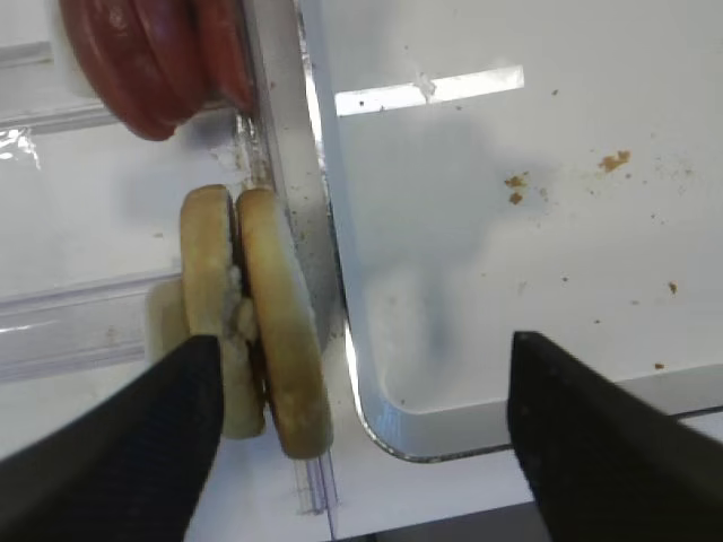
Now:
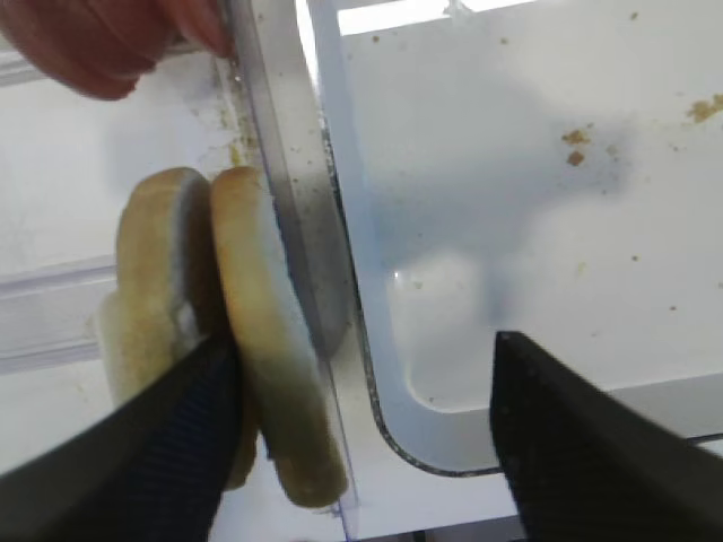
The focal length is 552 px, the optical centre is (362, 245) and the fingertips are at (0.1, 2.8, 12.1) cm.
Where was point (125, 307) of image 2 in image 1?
[190, 267]
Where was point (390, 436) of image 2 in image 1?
[369, 426]
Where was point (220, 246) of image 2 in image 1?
[247, 233]
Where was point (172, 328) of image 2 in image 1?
[226, 279]
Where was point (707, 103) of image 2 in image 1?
[613, 157]
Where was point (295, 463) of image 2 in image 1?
[295, 397]
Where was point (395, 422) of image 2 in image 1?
[373, 416]
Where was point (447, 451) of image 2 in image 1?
[417, 442]
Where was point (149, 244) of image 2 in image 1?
[208, 224]
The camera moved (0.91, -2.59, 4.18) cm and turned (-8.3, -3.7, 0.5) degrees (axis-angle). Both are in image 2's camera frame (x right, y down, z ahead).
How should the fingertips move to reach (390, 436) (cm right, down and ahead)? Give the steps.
Same point in image 1: (369, 426)
Lens distortion: small
Corrected for the turn = (369, 426) rotated by (8.3, 3.7, -0.5) degrees = (405, 341)
Shift in y = 341 - 436 = -95 px
Pixels from centre = 341 - 245 = 96 px
Depth = (focal length × move down - pixels from centre × move ahead) / shift = (552 × (-2.59) - 96 × 4.18) / (-95) = (-1429.68 - 401.28) / (-95) = -1830.96 / (-95) = 19.3 cm
Right of the camera = (x - centre x) × depth / focal length = (390 - 362) × 19.3 / 552 = 1.0 cm
Down from the camera = (y - centre y) × depth / focal length = (436 - 245) × 19.3 / 552 = 6.7 cm
From the fingertips = (right, down, depth) - fingertips = (1.0, 6.7, 19.3) - (0.1, 2.8, 12.1) = (0.9, 3.9, 7.2) cm
Between the fingers? no
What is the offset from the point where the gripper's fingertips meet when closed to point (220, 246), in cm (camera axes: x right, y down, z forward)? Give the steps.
Same point in image 1: (247, 233)
Lens distortion: small
Corrected for the turn = (247, 233) rotated by (8.3, 3.7, -0.5) degrees = (282, 154)
Shift in y = 154 - 246 = -92 px
Pixels from centre = 154 - 245 = -91 px
Depth = (focal length × move down - pixels from centre × move ahead) / shift = (552 × (-2.59) - (-91) × 4.18) / (-92) = (-1429.68 - (-380.38)) / (-92) = -1049.3 / (-92) = 11.4 cm
Right of the camera = (x - centre x) × depth / focal length = (220 - 362) × 11.4 / 552 = -2.9 cm
Down from the camera = (y - centre y) × depth / focal length = (246 - 245) × 11.4 / 552 = 0.0 cm
From the fingertips = (right, down, depth) - fingertips = (-2.9, 0.0, 11.4) - (0.1, 2.8, 12.1) = (-3.0, -2.8, -0.7) cm
Between the fingers? no
